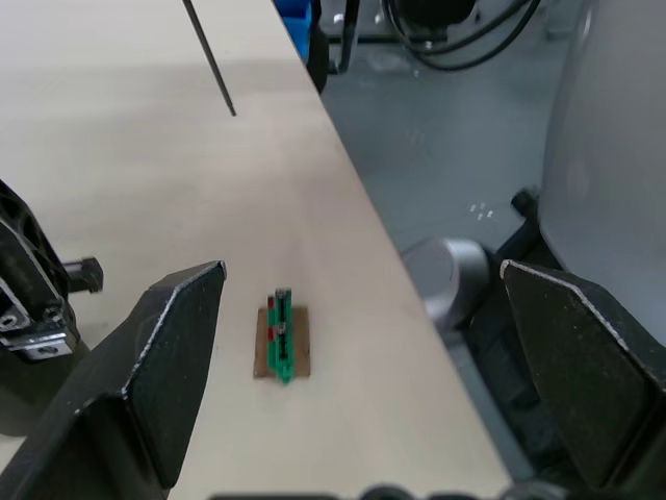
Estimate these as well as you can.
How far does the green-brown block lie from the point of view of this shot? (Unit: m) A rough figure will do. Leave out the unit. 0.21
